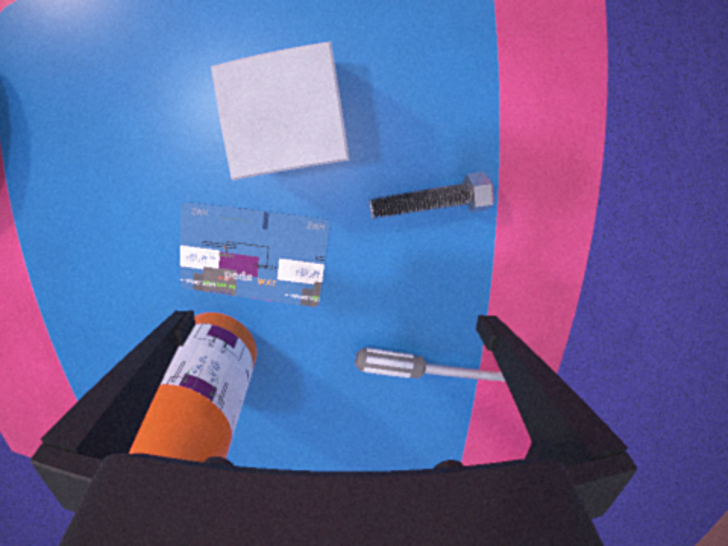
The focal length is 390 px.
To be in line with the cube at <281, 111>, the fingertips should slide 2.2 cm left.
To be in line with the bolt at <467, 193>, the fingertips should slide 6.8 cm right.
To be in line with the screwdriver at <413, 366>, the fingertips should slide 4.7 cm right.
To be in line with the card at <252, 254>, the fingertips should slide 4.8 cm left.
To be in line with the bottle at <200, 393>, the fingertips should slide 6.3 cm left.
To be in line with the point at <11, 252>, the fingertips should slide 24.4 cm left.
